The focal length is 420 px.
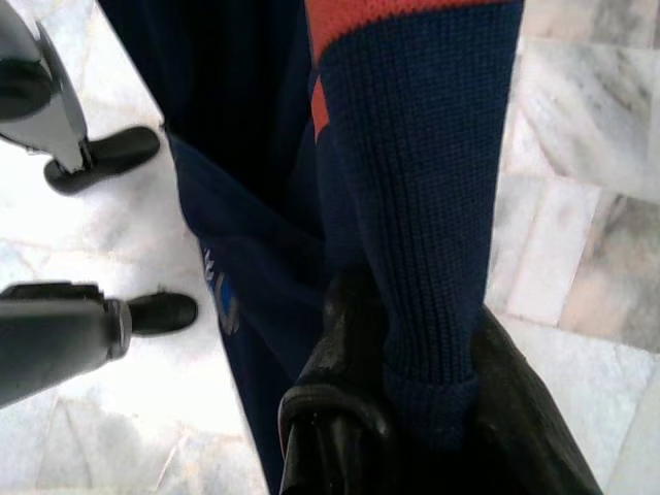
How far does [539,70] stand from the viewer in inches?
34.22

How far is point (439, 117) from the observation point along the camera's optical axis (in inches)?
2.12

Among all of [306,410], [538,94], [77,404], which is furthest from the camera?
[538,94]

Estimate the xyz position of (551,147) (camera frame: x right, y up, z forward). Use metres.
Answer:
(0.455, 0.199, 0.850)

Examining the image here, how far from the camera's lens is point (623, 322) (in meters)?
0.829

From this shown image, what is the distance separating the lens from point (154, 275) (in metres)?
0.709

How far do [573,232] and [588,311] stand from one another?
0.161 metres

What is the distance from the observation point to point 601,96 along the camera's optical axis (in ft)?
2.895

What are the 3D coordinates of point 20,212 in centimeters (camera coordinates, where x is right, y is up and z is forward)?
(-52.3, 5.3, 69.1)

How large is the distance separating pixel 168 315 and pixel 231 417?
0.206m

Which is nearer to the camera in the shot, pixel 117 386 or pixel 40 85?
pixel 40 85

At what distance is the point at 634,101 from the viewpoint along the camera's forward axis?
0.892m

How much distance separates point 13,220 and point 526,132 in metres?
0.965

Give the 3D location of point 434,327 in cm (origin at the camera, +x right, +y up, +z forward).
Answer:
(1.4, -1.1, 5.7)

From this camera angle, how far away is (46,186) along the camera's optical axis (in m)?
0.700

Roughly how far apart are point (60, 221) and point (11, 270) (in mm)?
110

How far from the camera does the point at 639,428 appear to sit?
813 mm

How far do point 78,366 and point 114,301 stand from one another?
0.082 m

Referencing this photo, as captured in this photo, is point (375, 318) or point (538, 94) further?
point (538, 94)

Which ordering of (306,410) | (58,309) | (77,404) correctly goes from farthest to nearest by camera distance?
(77,404)
(58,309)
(306,410)

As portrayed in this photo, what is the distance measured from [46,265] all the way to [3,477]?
13.20 inches

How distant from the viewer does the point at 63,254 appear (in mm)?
693

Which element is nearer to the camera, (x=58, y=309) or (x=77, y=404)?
(x=58, y=309)
